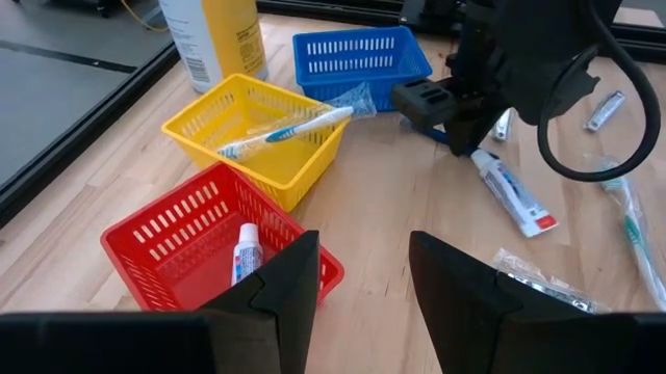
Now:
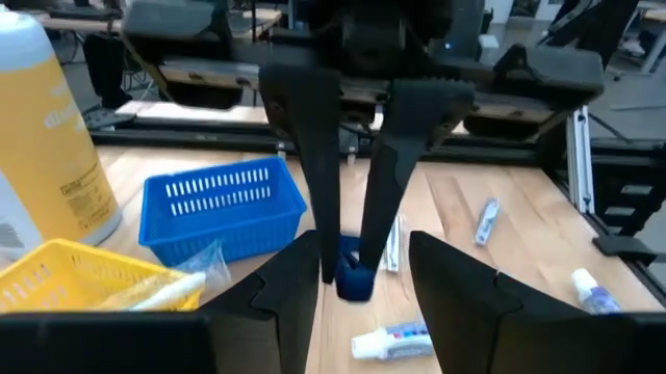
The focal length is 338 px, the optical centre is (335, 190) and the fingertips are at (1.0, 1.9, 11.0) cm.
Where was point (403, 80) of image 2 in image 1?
out of view
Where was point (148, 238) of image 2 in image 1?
[302, 80]
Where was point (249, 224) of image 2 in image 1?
[380, 79]
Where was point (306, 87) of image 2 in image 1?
out of view
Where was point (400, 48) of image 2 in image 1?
out of view
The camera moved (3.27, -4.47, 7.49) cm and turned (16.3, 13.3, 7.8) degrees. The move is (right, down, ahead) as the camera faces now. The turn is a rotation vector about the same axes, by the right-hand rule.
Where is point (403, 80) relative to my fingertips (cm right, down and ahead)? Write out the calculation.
Same point in image 1: out of view, so can't triangulate
Depth by eye ≈ 12.0 cm
Right of the camera = (x - centre x) × depth / focal length = (403 - 335) × 12.0 / 338 = 2.4 cm
Down from the camera = (y - centre y) × depth / focal length = (80 - 190) × 12.0 / 338 = -3.9 cm
From the fingertips = (right, down, depth) - fingertips = (2.4, -3.9, 12.0) - (1.0, 1.9, 11.0) = (1.4, -5.8, 1.0) cm
Between the fingers? no
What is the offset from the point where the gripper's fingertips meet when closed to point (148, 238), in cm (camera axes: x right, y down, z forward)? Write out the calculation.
Same point in image 1: (302, 80)
Lens distortion: small
Without the rotation = (302, 80) rotated by (-16.3, -13.3, -7.8) degrees = (214, 188)
Shift in x = 214 - 148 = 66 px
Pixels from centre = 214 - 335 = -121 px
Depth = (focal length × move right - pixels from centre × move ahead) / shift = (338 × 3.27 - (-121) × 7.49) / 66 = (1105.26 - (-906.29)) / 66 = 2011.55 / 66 = 30.5 cm
Right of the camera ≈ -17.0 cm
Down from the camera ≈ 4.4 cm
From the fingertips = (right, down, depth) - fingertips = (-17.0, 4.4, 30.5) - (1.0, 1.9, 11.0) = (-18.0, 2.5, 19.5) cm
Between the fingers? no
